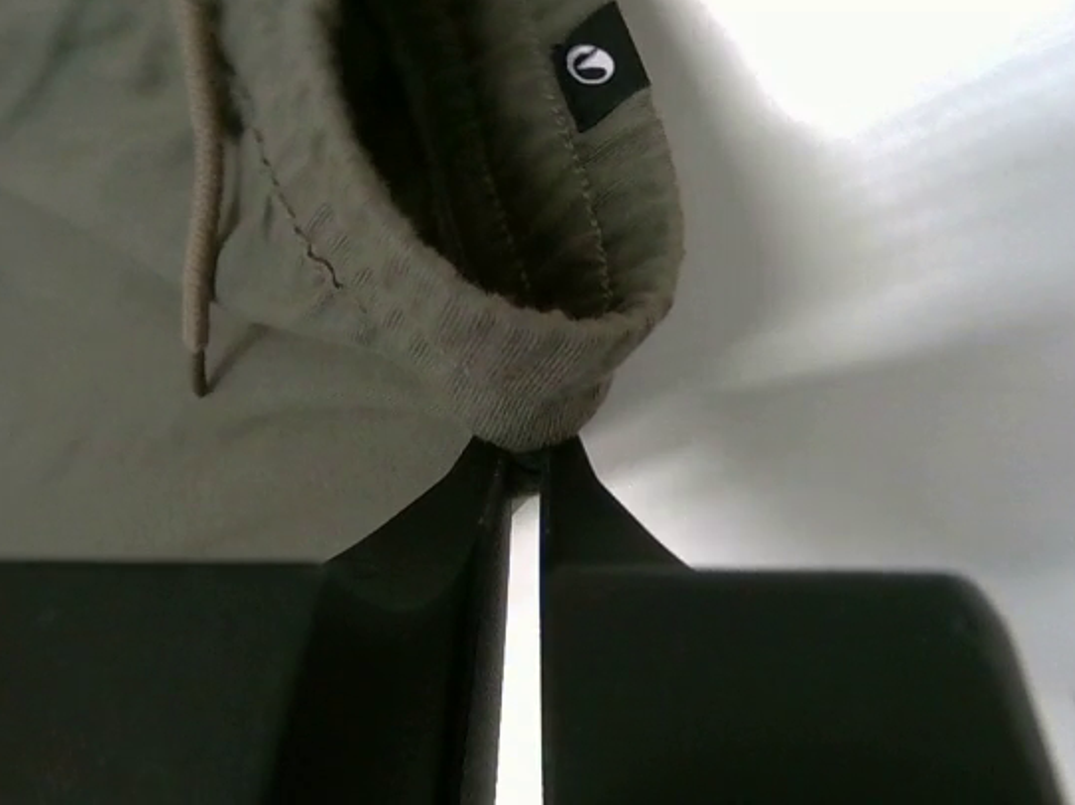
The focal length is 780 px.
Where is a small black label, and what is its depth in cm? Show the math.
Pixel: (597, 62)
Edges: (579, 25), (615, 107)
Size in pixels = sqrt((615 - 579)**2 + (107 - 25)**2) = 90 px
Physical size ~ 1.7 cm
Distance from the camera = focal length * physical size / size in pixels = 780 * 1.7 / 90 = 14.7 cm
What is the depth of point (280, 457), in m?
0.22
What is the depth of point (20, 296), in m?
0.25
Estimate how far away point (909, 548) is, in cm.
16.9
